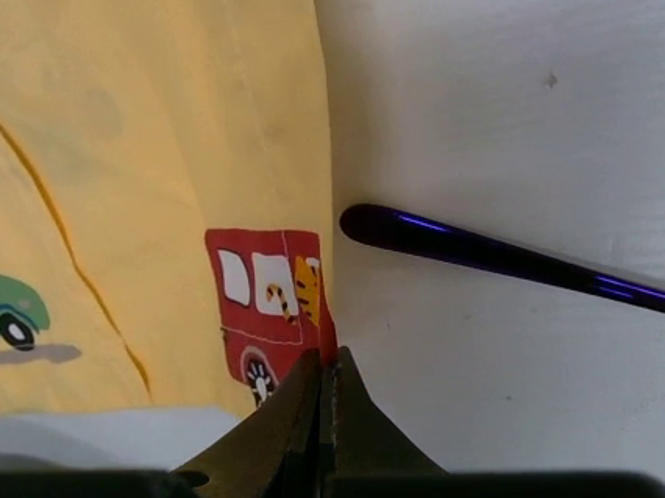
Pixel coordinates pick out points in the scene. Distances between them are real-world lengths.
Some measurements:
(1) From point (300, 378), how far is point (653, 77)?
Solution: 0.09 m
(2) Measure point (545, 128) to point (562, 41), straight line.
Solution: 0.02 m
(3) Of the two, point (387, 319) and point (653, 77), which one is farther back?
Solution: Point (387, 319)
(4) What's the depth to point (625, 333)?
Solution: 0.15 m
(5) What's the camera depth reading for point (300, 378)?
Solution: 0.12 m
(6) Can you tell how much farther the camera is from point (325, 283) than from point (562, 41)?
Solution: 0.03 m
